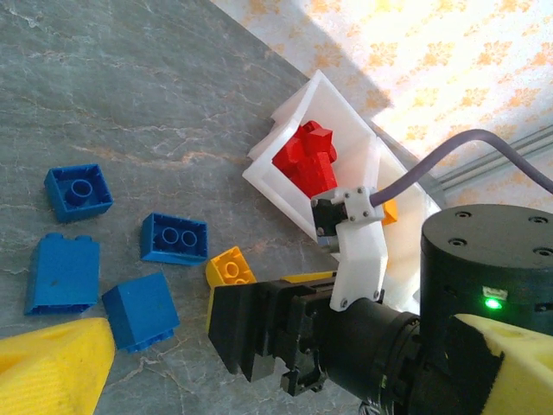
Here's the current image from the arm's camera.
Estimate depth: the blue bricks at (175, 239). 10.3 inches
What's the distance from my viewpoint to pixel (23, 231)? 8.5 inches
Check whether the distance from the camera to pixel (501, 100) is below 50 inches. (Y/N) Y
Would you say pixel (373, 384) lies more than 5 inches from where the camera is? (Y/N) Y
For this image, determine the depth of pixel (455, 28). 21.2 inches
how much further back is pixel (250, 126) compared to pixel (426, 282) 10.7 inches
